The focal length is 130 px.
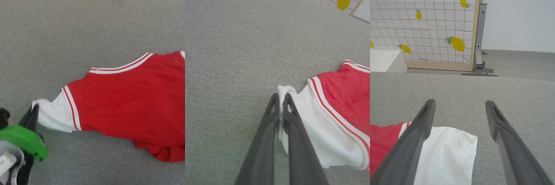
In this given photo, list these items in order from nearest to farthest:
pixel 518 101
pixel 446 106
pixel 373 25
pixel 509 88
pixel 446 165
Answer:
pixel 446 165 < pixel 446 106 < pixel 518 101 < pixel 509 88 < pixel 373 25

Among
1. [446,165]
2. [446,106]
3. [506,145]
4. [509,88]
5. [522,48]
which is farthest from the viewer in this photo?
[522,48]

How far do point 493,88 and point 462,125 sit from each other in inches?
4.97

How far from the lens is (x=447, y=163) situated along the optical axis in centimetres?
18.1

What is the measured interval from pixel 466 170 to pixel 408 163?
147 mm

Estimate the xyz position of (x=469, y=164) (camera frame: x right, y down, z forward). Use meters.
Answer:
(0.011, 0.106, 0.185)

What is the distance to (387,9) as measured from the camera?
2.006 feet

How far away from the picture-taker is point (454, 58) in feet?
2.69

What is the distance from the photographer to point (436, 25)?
663mm

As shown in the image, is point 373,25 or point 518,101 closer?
point 518,101

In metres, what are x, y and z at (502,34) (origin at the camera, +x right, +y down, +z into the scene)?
(0.271, -0.398, 0.870)

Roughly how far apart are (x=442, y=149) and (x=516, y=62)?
958mm

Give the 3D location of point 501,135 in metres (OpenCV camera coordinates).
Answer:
(0.023, 0.026, 0.077)

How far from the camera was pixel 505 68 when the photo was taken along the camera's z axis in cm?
93.3

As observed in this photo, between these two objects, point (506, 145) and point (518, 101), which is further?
point (518, 101)

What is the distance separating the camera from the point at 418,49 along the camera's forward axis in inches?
30.74

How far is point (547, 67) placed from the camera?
37.62 inches

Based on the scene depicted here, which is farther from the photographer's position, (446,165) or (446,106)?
(446,106)

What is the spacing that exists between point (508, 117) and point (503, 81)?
11.5cm

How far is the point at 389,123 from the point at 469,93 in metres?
0.17

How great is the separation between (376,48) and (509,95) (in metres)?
0.88

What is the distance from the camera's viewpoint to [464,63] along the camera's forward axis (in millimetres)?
844

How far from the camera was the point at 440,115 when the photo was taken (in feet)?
0.79
